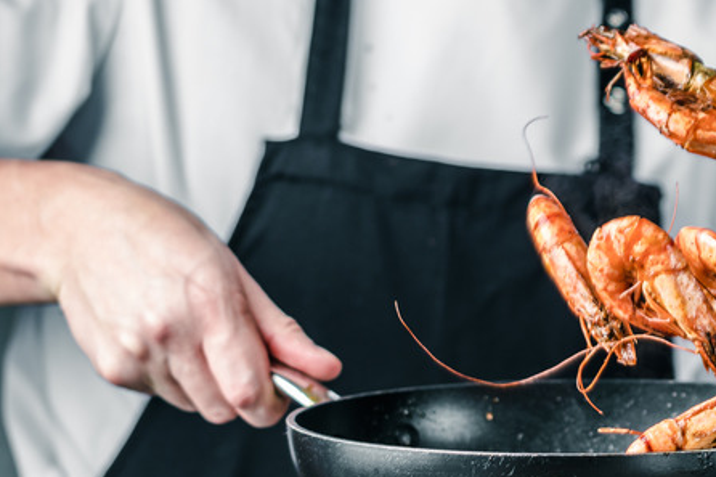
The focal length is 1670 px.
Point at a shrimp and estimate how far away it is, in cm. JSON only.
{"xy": [575, 273], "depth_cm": 91.9}
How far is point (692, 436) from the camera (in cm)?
80.6
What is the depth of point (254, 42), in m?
1.132
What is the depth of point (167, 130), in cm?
112.1
